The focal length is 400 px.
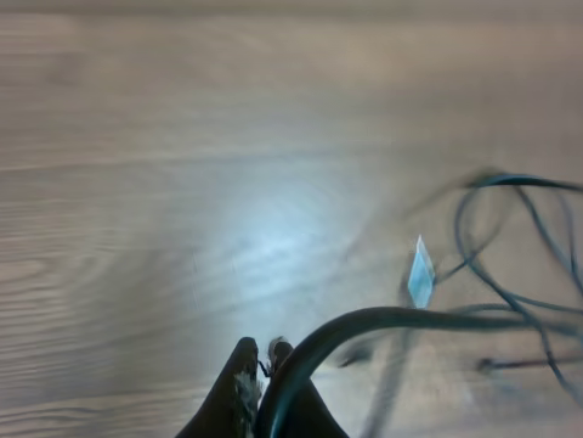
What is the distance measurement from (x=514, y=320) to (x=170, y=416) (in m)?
0.359

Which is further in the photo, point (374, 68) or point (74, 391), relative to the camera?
point (374, 68)

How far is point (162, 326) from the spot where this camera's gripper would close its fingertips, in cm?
28.9

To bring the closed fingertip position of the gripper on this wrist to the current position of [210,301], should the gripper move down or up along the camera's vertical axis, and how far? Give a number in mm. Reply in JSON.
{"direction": "down", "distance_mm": 43}

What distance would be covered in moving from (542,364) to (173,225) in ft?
1.333

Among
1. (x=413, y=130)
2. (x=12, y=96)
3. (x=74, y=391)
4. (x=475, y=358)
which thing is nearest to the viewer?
(x=74, y=391)

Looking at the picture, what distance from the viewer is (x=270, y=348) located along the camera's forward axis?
1.212 feet

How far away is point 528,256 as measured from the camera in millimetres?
446

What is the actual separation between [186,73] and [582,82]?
1.593 ft

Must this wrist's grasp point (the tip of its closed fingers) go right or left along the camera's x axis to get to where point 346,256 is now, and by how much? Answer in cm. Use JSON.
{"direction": "right", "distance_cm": 6.1}

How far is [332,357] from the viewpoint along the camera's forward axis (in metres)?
0.380

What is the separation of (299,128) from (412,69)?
0.158m

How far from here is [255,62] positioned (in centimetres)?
42.4

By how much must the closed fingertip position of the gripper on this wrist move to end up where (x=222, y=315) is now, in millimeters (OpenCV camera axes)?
(-59, 56, 271)

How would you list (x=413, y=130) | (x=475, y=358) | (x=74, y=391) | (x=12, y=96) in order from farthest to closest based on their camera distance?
1. (x=413, y=130)
2. (x=475, y=358)
3. (x=12, y=96)
4. (x=74, y=391)

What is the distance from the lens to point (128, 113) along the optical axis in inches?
15.17

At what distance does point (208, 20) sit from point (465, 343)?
0.435 m

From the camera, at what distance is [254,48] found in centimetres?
42.8

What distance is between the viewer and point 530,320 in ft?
1.412

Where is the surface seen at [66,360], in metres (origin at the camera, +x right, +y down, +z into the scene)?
(-0.197, 0.124, 0.332)

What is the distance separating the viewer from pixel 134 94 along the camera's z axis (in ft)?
1.281

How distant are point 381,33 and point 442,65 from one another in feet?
0.266

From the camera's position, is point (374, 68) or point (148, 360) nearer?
point (148, 360)

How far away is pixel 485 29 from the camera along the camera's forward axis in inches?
19.52

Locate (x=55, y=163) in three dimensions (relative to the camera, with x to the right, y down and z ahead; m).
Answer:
(-0.225, -0.053, 0.362)

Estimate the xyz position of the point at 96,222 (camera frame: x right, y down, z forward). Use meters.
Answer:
(-0.183, 0.003, 0.359)

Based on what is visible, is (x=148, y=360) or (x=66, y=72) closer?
(x=148, y=360)
